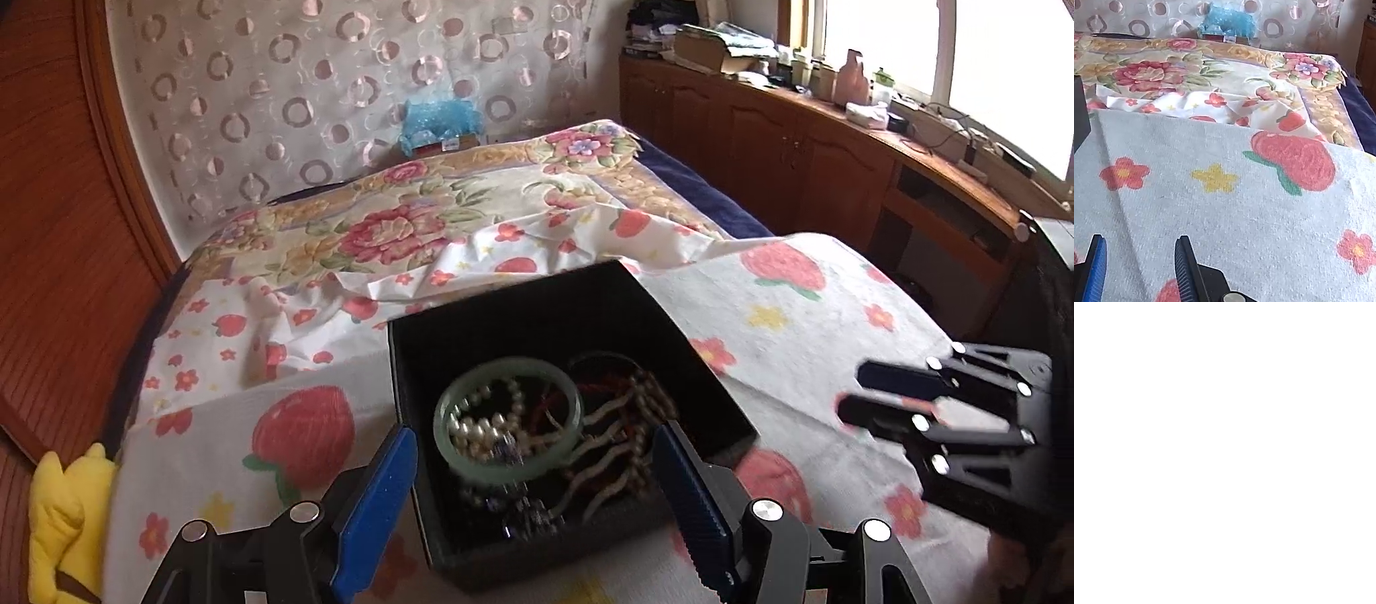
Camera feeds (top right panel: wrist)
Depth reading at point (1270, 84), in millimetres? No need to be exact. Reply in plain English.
The estimated depth of point (1270, 84) from the camera is 1042 millimeters.
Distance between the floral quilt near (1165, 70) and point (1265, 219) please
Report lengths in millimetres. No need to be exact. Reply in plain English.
As the crow flies, the floral quilt near (1165, 70) to point (1265, 219) is 965 millimeters.
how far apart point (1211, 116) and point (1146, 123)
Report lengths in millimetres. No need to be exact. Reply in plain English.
The vector from point (1211, 116) to point (1146, 123) has a length of 542 millimeters.
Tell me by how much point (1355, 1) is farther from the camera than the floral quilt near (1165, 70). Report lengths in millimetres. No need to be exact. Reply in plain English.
Point (1355, 1) sits deeper in the scene than the floral quilt near (1165, 70), by 627 millimeters.
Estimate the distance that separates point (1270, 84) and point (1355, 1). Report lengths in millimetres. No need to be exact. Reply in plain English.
Measured point to point, point (1270, 84) and point (1355, 1) are 1296 millimeters apart.
